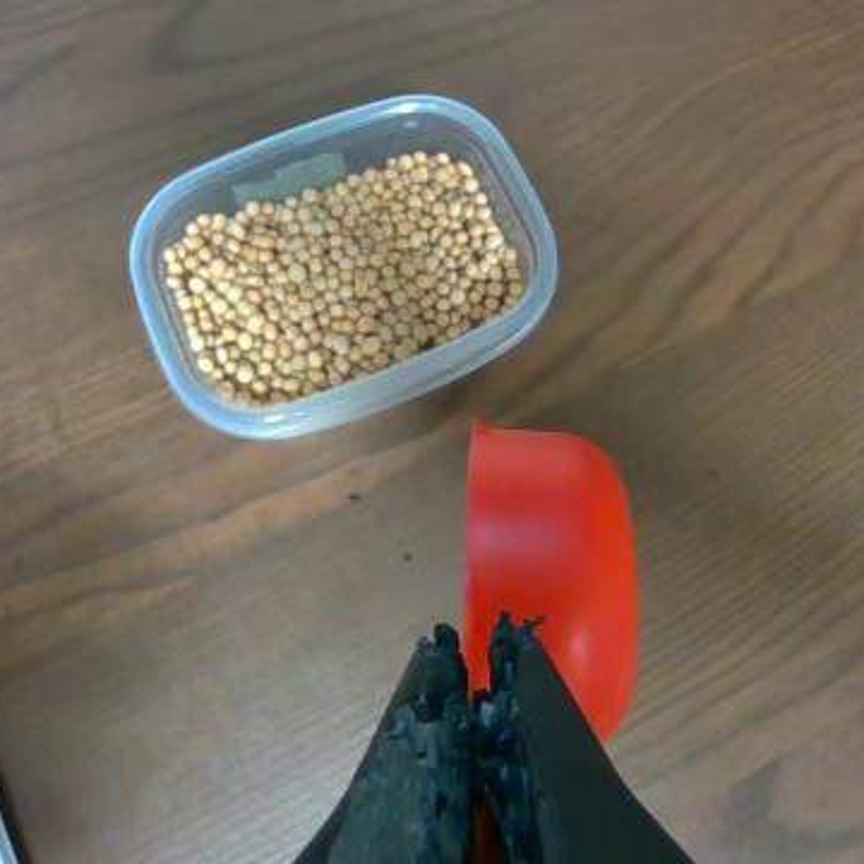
<question>how wide the bowl at (346,142) is? Tell me briefly.</question>
<answer>I'd put it at 0.159 m.</answer>
<question>Please tell me the depth of the bowl at (346,142) as seen from the camera. Tell me briefly.</question>
<answer>0.325 m from the camera.</answer>
